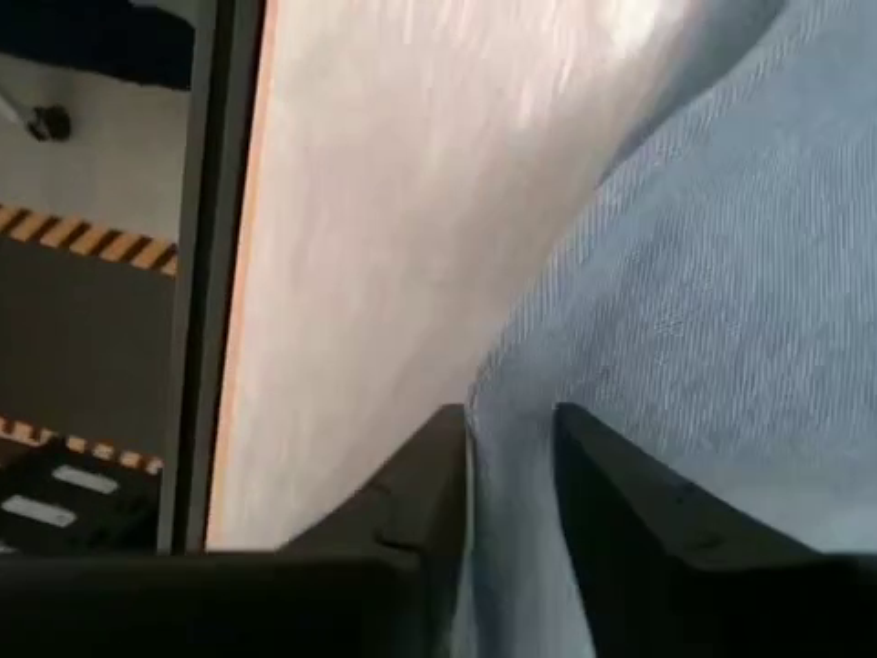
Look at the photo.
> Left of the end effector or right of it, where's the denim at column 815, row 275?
Confirmed: right.
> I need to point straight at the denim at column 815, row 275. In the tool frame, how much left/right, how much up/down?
Shift 69 mm right and 22 mm up.
